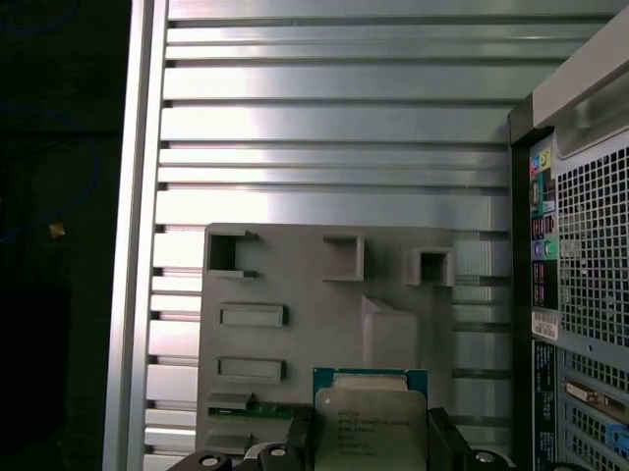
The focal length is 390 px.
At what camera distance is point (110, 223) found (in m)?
1.21

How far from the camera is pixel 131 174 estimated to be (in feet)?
1.18

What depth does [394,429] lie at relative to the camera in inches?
5.18

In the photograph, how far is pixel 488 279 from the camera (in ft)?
1.10

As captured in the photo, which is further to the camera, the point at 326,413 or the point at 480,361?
the point at 480,361

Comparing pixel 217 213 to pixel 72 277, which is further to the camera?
pixel 72 277

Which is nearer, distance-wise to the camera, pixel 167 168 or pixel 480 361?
pixel 480 361

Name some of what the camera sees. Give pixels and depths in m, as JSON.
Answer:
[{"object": "cpu", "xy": [371, 422], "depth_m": 0.133}]

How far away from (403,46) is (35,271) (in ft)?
4.30

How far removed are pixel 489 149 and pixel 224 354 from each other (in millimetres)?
294

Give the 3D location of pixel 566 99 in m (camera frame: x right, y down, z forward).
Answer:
(0.161, -0.090, 0.245)

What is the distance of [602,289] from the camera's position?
23.0 cm

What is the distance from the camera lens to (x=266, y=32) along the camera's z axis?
0.36 meters

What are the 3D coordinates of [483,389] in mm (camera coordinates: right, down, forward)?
(143, 127, 327)

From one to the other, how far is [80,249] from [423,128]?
1.21 m

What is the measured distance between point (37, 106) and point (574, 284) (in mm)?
1552

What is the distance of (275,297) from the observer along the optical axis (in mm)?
337

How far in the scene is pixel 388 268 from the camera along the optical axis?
0.33 m
